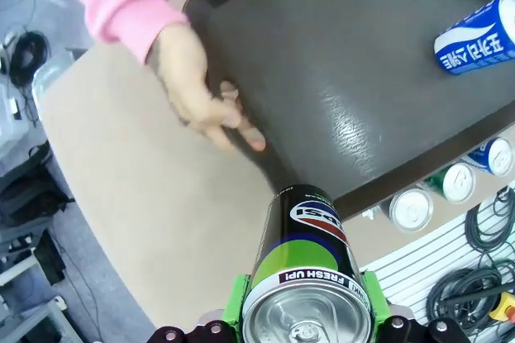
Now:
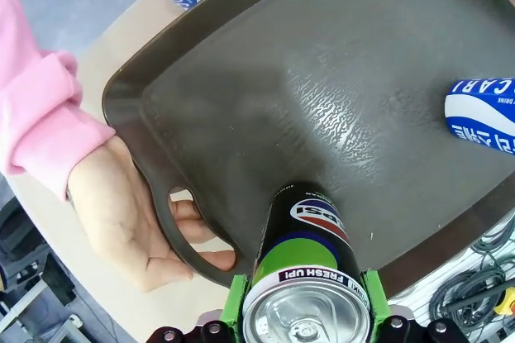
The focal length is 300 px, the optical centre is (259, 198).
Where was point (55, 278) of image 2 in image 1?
[48, 255]
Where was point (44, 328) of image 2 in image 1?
[26, 307]
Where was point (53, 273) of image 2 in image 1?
[46, 250]
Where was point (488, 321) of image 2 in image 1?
[482, 328]
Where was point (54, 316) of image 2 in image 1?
[38, 295]
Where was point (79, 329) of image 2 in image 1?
[63, 312]
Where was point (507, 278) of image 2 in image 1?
[503, 282]
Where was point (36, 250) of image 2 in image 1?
[35, 221]
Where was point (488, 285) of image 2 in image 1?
[484, 285]
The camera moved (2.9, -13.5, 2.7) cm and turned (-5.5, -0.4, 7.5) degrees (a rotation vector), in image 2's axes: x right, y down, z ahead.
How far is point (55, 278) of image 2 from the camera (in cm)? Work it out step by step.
Match in image 1: (48, 255)
Lens distortion: too large to triangulate
Depth: about 160.9 cm
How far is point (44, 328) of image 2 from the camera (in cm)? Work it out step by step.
Match in image 1: (26, 307)
Lens distortion: too large to triangulate
Depth: about 189.4 cm
